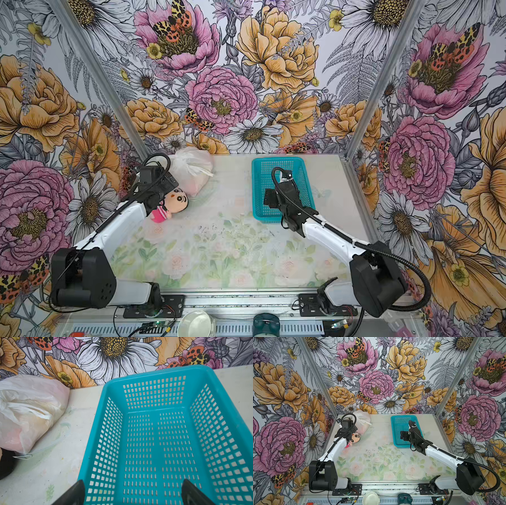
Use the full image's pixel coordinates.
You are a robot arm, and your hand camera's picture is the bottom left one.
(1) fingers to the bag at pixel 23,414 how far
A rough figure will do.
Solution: Approx. 41 centimetres.
